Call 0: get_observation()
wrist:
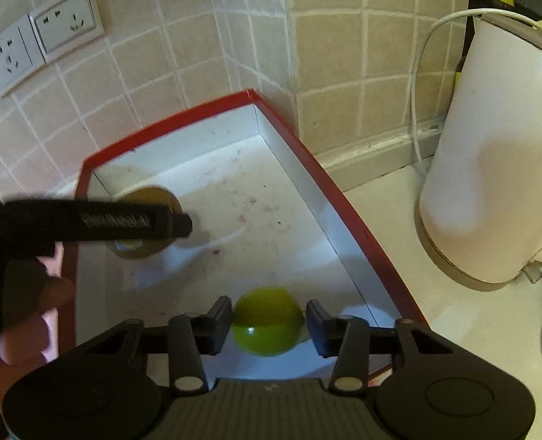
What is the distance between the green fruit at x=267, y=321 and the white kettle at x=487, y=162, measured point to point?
Looks like 19.7 cm.
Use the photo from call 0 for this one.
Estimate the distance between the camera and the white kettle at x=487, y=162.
Close to 16.0 cm.
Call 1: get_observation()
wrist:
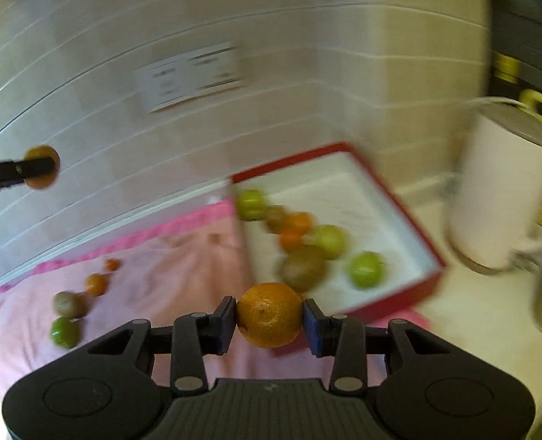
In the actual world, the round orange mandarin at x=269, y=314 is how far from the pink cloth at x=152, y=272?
36.8 cm or so.
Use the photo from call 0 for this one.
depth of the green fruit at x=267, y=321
I'd say 12.8 cm.
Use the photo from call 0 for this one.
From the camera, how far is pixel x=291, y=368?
About 18.1 cm.
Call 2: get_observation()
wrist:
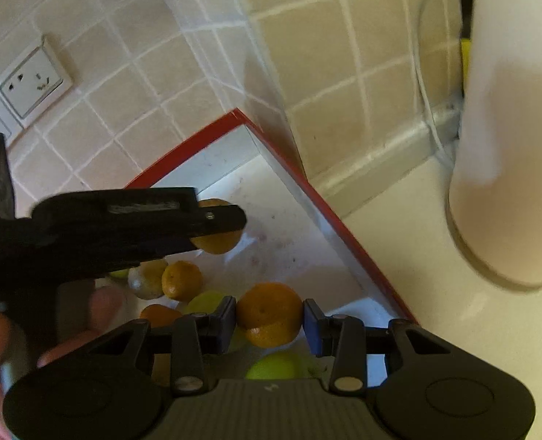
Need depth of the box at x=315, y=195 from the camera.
I'd estimate 17.7 cm.
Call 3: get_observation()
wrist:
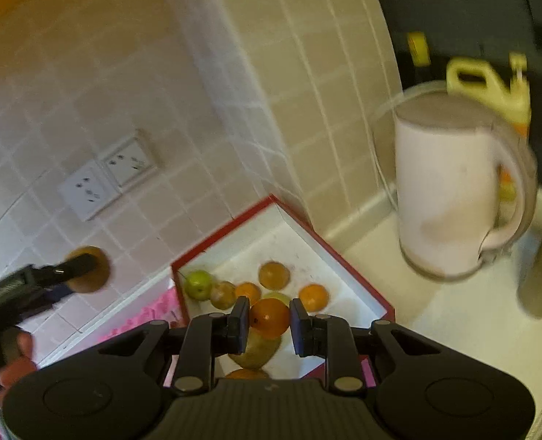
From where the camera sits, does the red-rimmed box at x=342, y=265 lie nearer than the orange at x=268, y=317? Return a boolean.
false
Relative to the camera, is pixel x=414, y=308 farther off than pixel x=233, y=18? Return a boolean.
true
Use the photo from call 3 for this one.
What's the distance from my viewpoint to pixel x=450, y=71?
Around 32.7 cm.
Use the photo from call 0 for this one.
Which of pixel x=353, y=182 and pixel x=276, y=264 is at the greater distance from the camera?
Pixel x=353, y=182 is more distant.
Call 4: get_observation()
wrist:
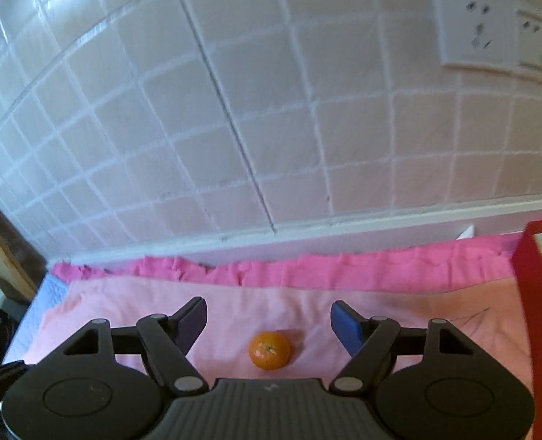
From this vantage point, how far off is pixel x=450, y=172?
Close to 28.2 cm.
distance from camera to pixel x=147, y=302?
Close to 34.3 cm.
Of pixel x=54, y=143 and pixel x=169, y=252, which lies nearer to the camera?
It's pixel x=54, y=143.
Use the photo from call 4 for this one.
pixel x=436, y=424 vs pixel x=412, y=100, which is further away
Pixel x=412, y=100 is deeper.
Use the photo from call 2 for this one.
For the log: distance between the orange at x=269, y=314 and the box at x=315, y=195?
~8.8 cm
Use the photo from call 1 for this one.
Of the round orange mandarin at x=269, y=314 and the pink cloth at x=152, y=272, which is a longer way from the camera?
It would be the pink cloth.
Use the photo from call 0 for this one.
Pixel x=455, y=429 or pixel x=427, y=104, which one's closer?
It looks like pixel x=455, y=429 is nearer.
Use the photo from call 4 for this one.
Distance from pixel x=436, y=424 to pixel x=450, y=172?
Around 32.6 cm.
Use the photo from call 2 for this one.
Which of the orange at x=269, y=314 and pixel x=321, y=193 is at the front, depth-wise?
Closer: the orange at x=269, y=314
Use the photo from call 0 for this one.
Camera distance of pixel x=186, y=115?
Roughly 29.3 cm.
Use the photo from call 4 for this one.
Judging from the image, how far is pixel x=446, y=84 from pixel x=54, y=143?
I get 48.3 cm.
